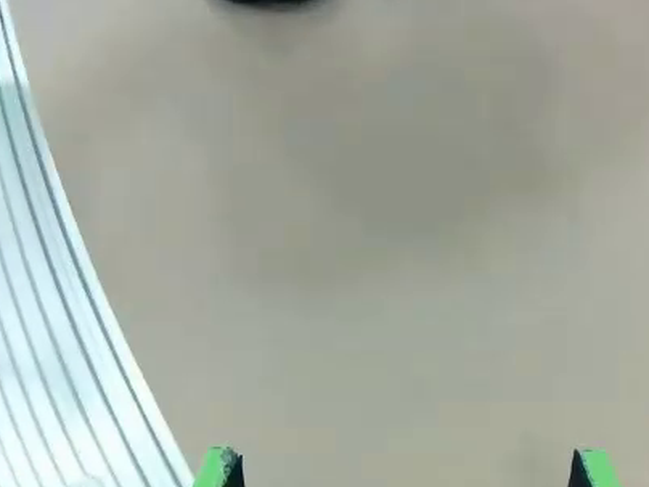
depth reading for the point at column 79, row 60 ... 18 in.
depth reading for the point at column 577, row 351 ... 13 in.
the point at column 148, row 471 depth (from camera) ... 20 in.
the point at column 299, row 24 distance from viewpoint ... 17 in.
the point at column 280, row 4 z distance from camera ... 17 in.
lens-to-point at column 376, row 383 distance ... 14 in.
